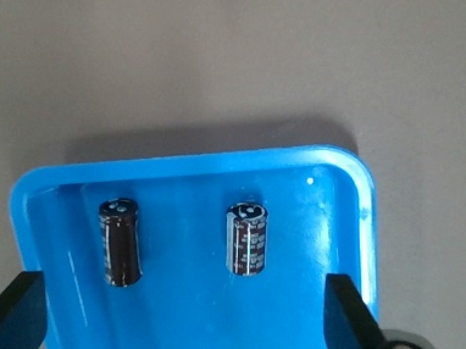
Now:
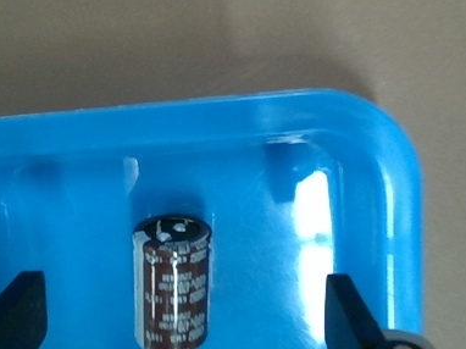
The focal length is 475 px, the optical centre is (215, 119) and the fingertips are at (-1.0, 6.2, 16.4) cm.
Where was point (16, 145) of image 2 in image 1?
[159, 172]
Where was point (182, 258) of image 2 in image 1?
[253, 226]
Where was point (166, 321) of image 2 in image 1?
[244, 257]
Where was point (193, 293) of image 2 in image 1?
[258, 244]
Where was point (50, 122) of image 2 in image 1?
[178, 161]
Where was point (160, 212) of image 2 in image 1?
[240, 201]
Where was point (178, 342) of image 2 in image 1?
[250, 268]
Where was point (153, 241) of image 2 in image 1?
[238, 217]
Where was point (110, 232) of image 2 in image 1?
[211, 212]
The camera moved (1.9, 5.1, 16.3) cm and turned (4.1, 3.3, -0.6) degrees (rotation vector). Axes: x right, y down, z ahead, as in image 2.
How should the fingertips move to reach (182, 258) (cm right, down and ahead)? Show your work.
Match in image 1: (253, 226)
Lens distortion: small
Corrected for the turn = (253, 226) rotated by (-4.1, -3.3, 0.6) degrees = (225, 262)
Parallax in x = 225 - 182 = 43 px
Pixels from centre = 225 - 215 = 10 px
Depth = (focal length * move right - pixels from centre * move ahead) / parallax = (475 * 1.9 - 10 * 16.3) / 43 = (902.5 - 163) / 43 = 739.5 / 43 = 17.2 cm
Right of the camera = (x - centre x) * depth / focal length = (182 - 215) * 17.2 / 475 = -1.2 cm
Down from the camera = (y - centre y) * depth / focal length = (258 - 119) * 17.2 / 475 = 5.0 cm
Offset = (right, down, depth) - fingertips = (-1.2, 5.0, 17.2) - (-1.0, 6.2, 16.4) = (-0.2, -1.2, 0.8) cm
Between the fingers? maybe
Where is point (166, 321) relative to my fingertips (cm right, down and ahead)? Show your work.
Match in image 1: (244, 257)
Lens distortion: small
Corrected for the turn = (244, 257) rotated by (-4.1, -3.3, 0.6) degrees = (215, 295)
Parallax in x = 215 - 166 = 49 px
Pixels from centre = 215 - 215 = 0 px
Depth = (focal length * move right - pixels from centre * move ahead) / parallax = (475 * 1.9 - 0 * 16.3) / 49 = (902.5 - 0) / 49 = 902.5 / 49 = 18.4 cm
Right of the camera = (x - centre x) * depth / focal length = (166 - 215) * 18.4 / 475 = -1.9 cm
Down from the camera = (y - centre y) * depth / focal length = (321 - 119) * 18.4 / 475 = 7.8 cm
Offset = (right, down, depth) - fingertips = (-1.9, 7.8, 18.4) - (-1.0, 6.2, 16.4) = (-0.9, 1.6, 2.0) cm
Between the fingers? no
